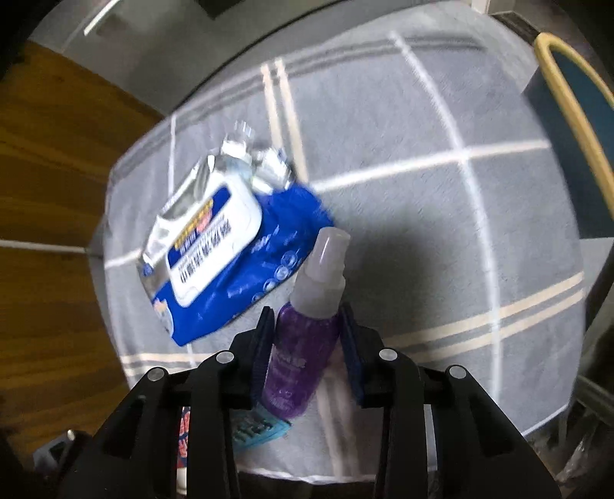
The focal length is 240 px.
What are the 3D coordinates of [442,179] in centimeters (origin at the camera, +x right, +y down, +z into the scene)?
(8.8, -4.9, 13.0)

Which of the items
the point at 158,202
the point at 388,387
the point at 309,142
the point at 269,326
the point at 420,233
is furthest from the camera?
the point at 158,202

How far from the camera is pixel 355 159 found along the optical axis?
0.147 metres

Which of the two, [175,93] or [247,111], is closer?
[247,111]

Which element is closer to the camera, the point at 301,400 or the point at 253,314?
the point at 301,400

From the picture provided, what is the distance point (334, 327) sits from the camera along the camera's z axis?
115 millimetres

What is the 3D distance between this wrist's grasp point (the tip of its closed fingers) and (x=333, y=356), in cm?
4.0

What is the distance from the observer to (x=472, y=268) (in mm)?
123

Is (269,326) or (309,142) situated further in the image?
(309,142)

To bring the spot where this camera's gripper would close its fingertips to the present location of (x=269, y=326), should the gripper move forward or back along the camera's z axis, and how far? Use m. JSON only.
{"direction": "back", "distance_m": 0.020}

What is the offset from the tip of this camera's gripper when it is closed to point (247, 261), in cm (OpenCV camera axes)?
(-3.6, -3.2, 0.8)

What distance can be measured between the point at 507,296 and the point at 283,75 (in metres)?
0.248

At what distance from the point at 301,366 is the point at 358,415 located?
0.076 metres

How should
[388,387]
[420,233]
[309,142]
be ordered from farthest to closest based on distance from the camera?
[309,142] → [420,233] → [388,387]

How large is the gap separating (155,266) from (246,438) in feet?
0.531

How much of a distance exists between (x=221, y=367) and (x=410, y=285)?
0.114 m

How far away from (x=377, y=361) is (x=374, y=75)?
0.640 feet

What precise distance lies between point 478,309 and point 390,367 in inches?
3.72

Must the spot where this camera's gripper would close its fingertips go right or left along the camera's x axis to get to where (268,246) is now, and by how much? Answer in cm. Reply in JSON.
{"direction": "left", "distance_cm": 2.4}

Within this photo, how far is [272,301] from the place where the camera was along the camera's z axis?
15.8cm

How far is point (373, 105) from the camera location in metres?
0.144

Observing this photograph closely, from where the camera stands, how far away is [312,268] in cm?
10.8

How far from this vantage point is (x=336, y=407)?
0.466 ft

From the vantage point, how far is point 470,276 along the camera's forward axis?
4.85 inches

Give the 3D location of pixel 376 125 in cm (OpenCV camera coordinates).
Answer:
(4.9, -9.0, 14.3)

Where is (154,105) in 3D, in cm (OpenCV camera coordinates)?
(-30.4, -29.5, 32.7)

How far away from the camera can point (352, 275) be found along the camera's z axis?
145 mm
